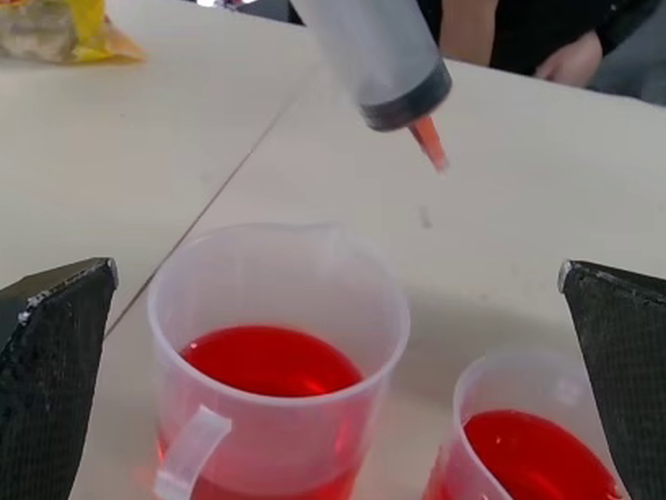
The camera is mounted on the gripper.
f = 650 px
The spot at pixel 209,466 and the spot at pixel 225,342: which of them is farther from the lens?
That would be the spot at pixel 225,342.
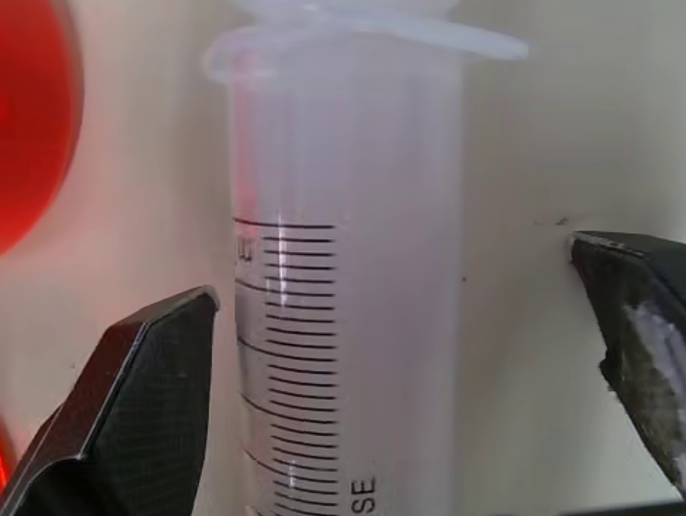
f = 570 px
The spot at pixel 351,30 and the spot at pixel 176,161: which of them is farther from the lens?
That would be the spot at pixel 176,161.
